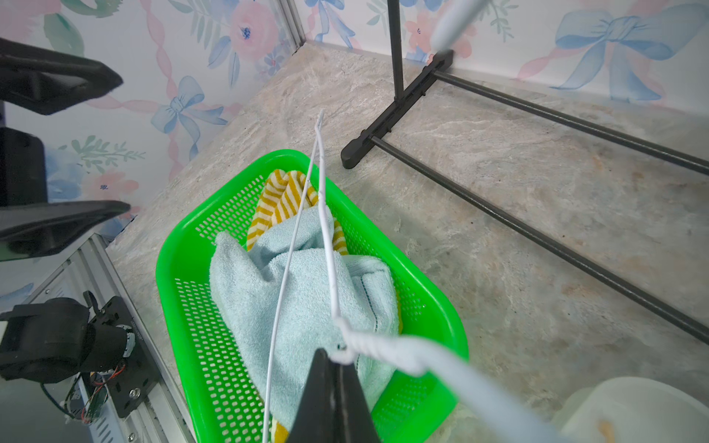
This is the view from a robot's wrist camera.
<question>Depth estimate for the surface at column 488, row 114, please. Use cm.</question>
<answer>43.5 cm.</answer>
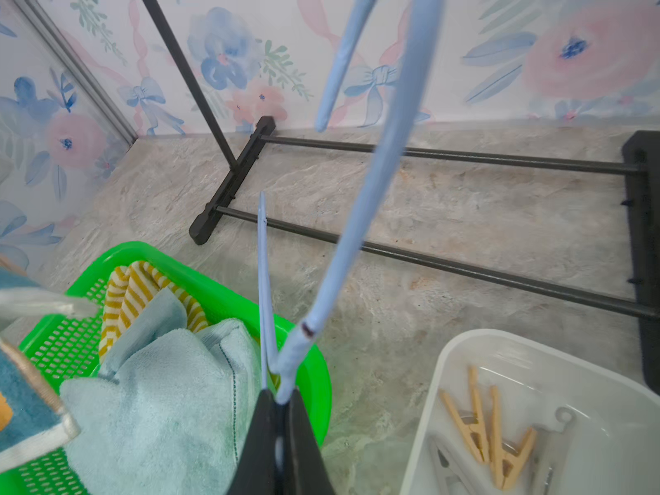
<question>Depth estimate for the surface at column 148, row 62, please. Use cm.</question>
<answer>55.4 cm.</answer>
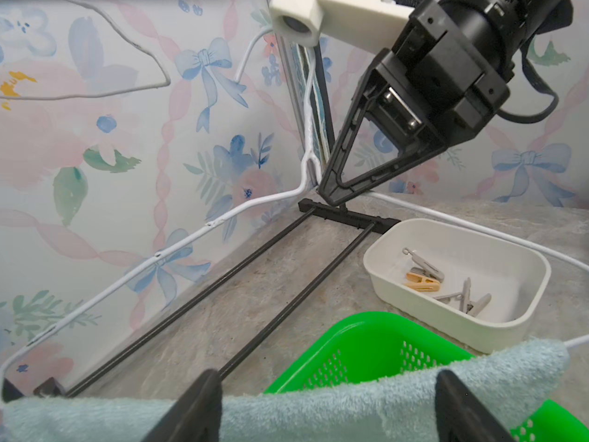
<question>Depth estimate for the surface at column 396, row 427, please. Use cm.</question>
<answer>17.6 cm.</answer>
